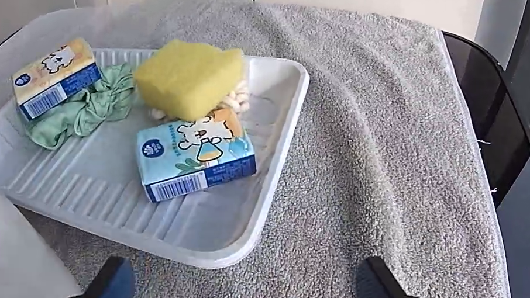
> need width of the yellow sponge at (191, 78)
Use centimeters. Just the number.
7.9
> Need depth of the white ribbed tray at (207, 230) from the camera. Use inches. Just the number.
8.6
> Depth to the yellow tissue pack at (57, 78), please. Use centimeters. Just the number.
25.1
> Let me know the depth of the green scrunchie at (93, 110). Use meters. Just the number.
0.276
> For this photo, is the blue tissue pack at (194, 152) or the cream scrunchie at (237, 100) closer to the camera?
blue tissue pack
